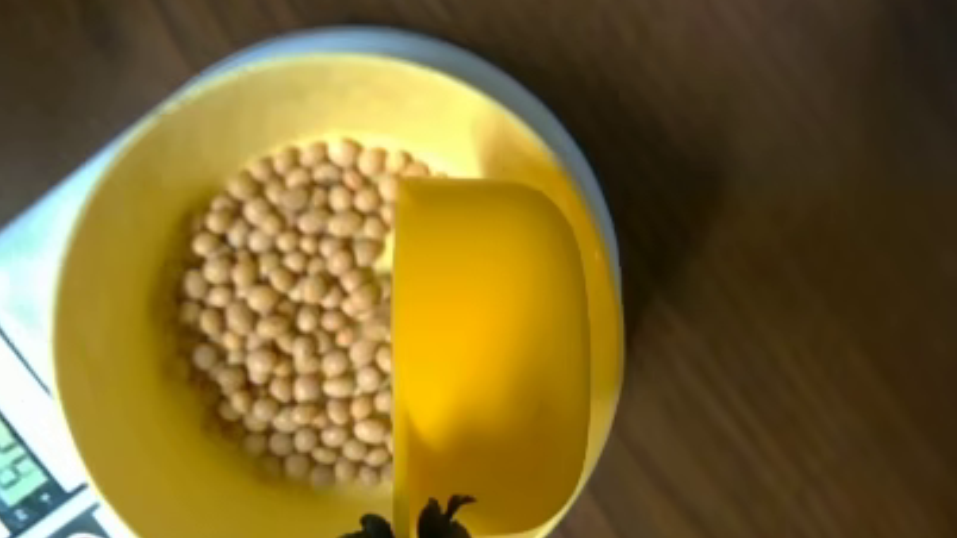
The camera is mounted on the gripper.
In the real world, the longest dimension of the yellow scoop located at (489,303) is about 0.054 m.
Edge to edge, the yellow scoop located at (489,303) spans 0.029 m.
